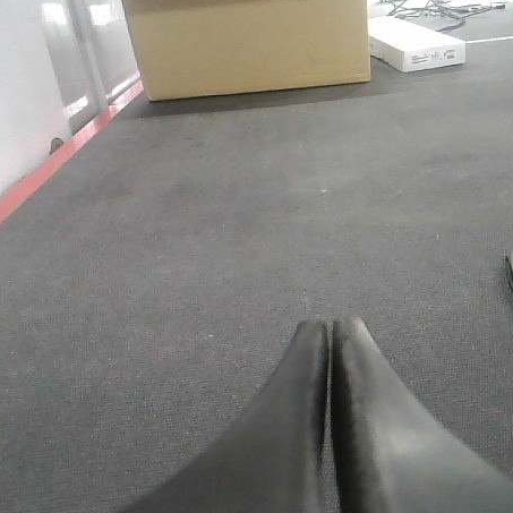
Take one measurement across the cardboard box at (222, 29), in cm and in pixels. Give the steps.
Real size ≈ 45.2 cm
Edges: (131, 35), (366, 21)
Apparent size = √((366 − 131)² + (35 − 21)²) = 235 px
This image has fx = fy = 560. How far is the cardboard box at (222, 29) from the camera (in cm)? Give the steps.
Distance = focal length × real size / apparent size = 560 × 45.2 / 235 = 107.7 cm
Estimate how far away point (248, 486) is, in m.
0.063
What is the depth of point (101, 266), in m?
0.522
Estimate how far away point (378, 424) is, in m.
0.079
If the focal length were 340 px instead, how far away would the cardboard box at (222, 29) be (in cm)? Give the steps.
Distance = focal length × real size / apparent size = 340 × 45.2 / 235 = 65.4 cm
